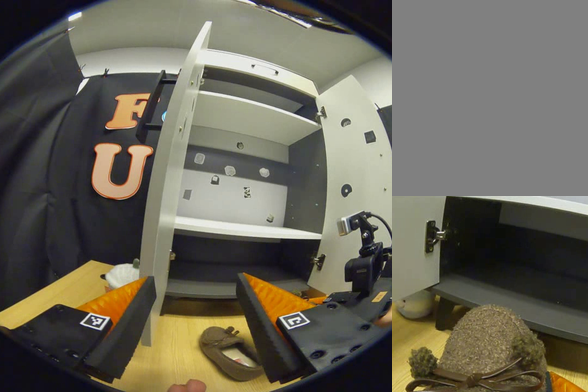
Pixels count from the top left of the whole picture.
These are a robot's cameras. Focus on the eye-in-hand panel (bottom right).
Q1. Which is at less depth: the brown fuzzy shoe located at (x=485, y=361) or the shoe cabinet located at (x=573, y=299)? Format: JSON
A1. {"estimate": "brown fuzzy shoe"}

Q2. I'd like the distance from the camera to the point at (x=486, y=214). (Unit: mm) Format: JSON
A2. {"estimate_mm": 484}

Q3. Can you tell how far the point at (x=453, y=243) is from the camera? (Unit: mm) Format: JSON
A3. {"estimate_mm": 408}

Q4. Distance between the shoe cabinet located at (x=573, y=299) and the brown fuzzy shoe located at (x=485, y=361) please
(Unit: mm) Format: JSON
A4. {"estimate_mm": 303}

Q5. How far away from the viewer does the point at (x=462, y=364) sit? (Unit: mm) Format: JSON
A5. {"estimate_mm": 128}

